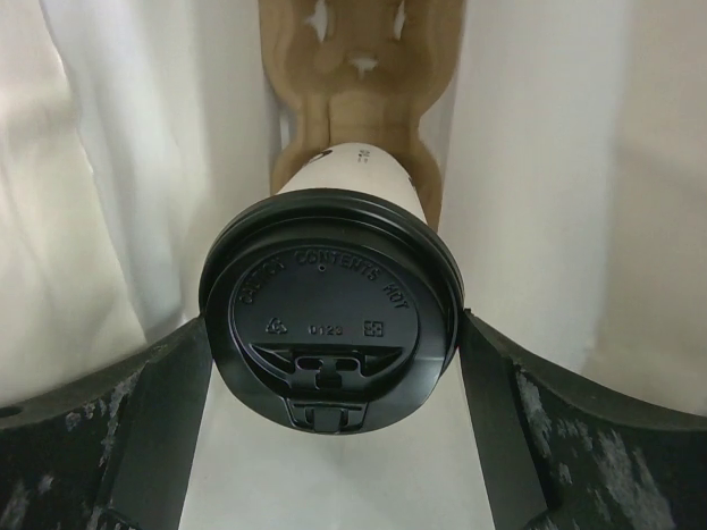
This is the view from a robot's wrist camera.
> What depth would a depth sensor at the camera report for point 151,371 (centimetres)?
10.0
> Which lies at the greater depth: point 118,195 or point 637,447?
point 118,195
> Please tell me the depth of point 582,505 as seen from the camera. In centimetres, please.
6.9
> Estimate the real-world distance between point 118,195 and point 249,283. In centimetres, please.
18.0
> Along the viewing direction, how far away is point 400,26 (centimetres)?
25.4
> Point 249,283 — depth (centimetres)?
13.3
